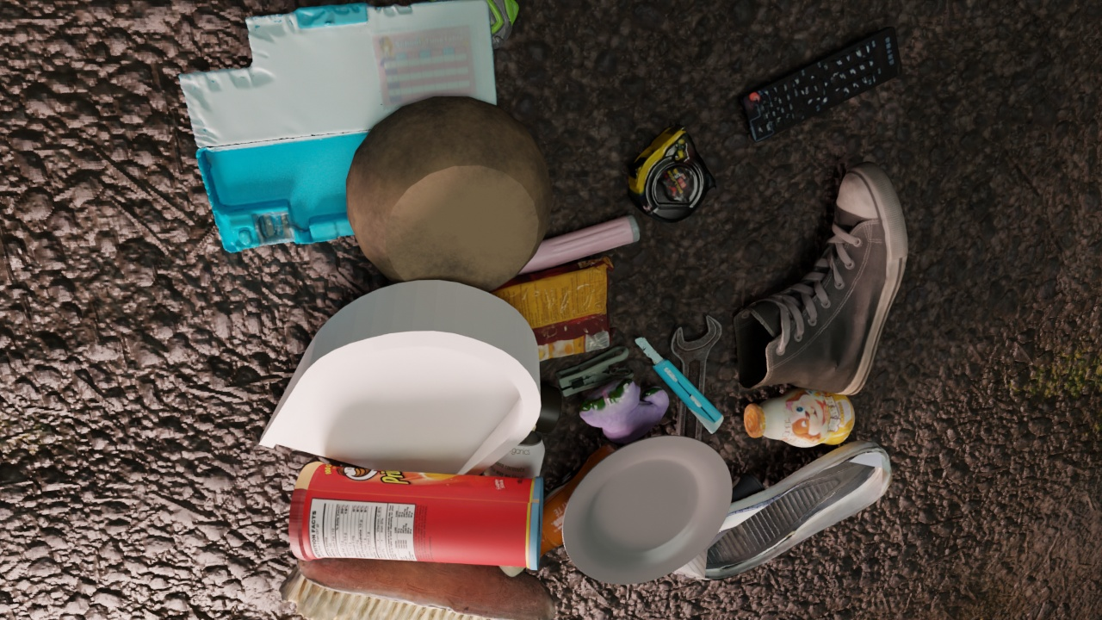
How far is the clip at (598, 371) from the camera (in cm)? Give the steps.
Edge pixels: (557, 380), (629, 353)
True span across the view ≈ 7.5 cm
Span in pixels = √((629 − 557)² + (380 − 353)²) = 77 px
Focal length ≈ 790 px
Depth = focal length × true span ÷ span in pixels = 790 × 7.5 ÷ 77 = 76.9 cm
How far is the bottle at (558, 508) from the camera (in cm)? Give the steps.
Edge pixels: (604, 445), (516, 575)
True span across the view ≈ 15.9 cm
Span in pixels = √((604 − 516)² + (575 − 445)²) = 157 px
Depth = focal length × true span ÷ span in pixels = 790 × 15.9 ÷ 157 = 80.0 cm
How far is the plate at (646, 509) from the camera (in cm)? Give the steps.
Edge pixels: (565, 509), (729, 509)
True span across the view ≈ 16.2 cm
Span in pixels = 729 − 565 = 164 px
Depth = focal length × true span ÷ span in pixels = 790 × 16.2 ÷ 164 = 78.0 cm
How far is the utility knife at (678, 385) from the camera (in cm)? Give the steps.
Edge pixels: (638, 337), (719, 427)
True span across the view ≈ 12.1 cm
Span in pixels = √((719 − 638)² + (427 − 337)²) = 121 px
Depth = focal length × true span ÷ span in pixels = 790 × 12.1 ÷ 121 = 79.0 cm
